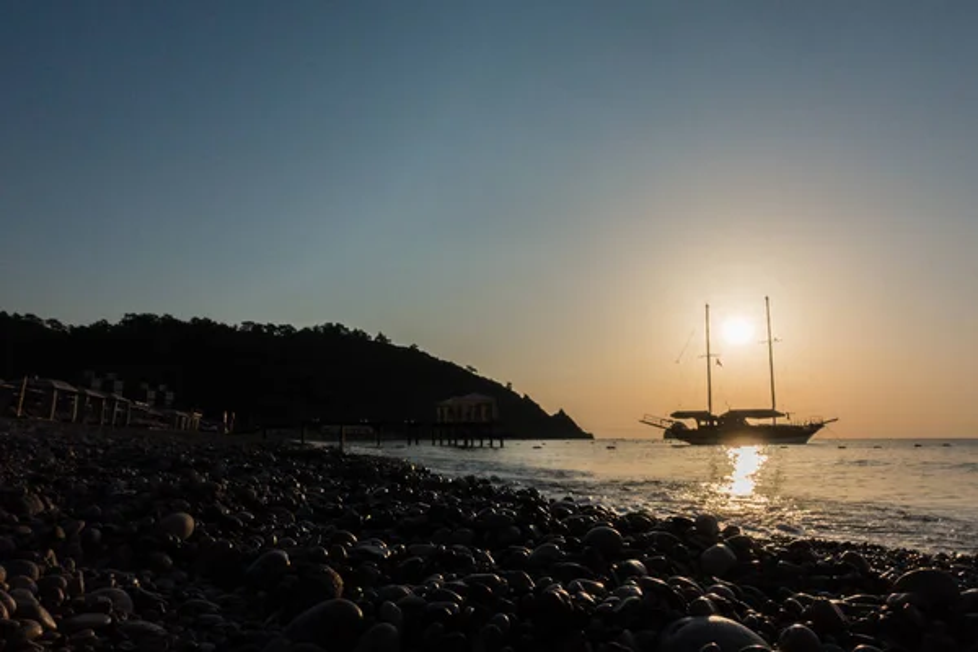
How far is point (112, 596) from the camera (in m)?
4.36
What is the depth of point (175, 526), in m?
6.39
